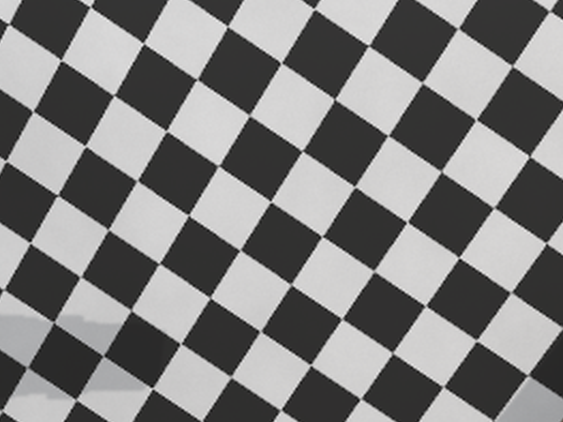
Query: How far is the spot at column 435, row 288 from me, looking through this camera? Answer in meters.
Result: 0.277
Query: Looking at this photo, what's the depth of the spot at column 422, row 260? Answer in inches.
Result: 10.9
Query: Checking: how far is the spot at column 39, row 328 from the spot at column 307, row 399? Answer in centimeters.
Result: 9.2
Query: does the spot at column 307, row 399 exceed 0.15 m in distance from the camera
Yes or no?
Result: Yes.
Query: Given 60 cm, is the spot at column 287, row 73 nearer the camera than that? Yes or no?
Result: Yes.
